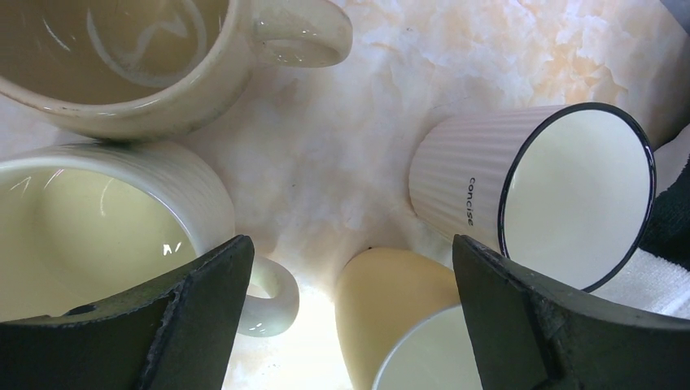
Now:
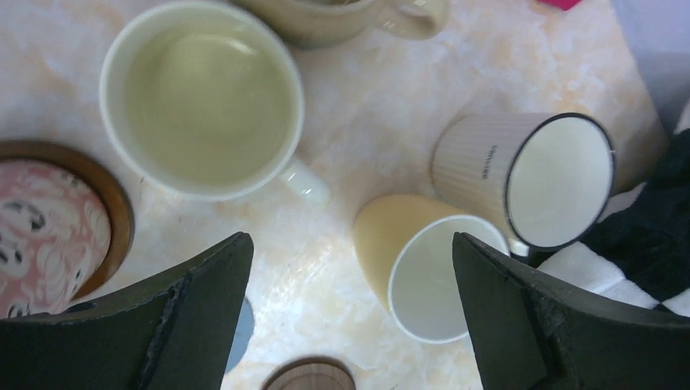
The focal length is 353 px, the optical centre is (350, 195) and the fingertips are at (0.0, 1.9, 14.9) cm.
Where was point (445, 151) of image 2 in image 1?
[420, 178]
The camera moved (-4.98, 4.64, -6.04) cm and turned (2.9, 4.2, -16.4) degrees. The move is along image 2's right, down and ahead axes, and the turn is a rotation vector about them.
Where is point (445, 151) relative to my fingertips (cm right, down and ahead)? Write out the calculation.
In image 1: (420, 178)
Lens distortion: small
Without the rotation = (420, 178) rotated by (-2.9, -4.2, 16.4) degrees = (393, 212)
Shift in y = 212 - 151 = 61 px
Pixels from centre = 212 - 195 = 17 px
Depth = (focal length * move down - pixels from centre * move ahead) / shift = (353 * 4.64 - 17 * (-6.04)) / 61 = (1637.92 - (-102.68)) / 61 = 1740.6 / 61 = 28.5 cm
Right of the camera = (x - centre x) * depth / focal length = (445 - 350) * 28.5 / 353 = 7.7 cm
Down from the camera = (y - centre y) * depth / focal length = (151 - 195) * 28.5 / 353 = -3.6 cm
From the fingertips = (right, down, depth) - fingertips = (7.7, -3.6, 28.5) - (0.0, 1.9, 14.9) = (7.7, -5.5, 13.6) cm
Between the fingers? no
